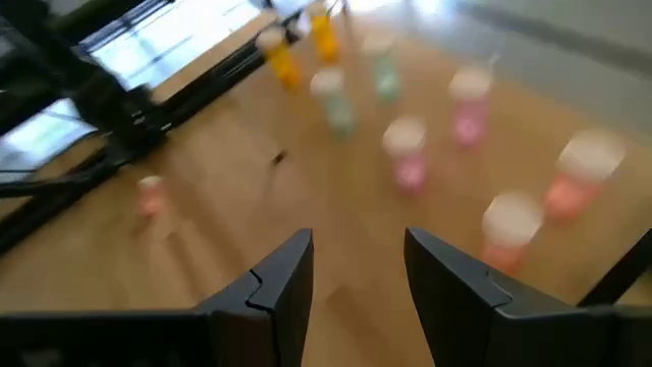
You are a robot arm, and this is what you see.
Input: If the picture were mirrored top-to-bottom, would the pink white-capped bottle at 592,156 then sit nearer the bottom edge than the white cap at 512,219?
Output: yes
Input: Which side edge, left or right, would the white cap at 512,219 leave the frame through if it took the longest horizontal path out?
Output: left
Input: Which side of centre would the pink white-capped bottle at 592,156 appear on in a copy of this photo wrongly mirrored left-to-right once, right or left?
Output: left
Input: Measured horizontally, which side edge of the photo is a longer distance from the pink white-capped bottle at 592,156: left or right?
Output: left
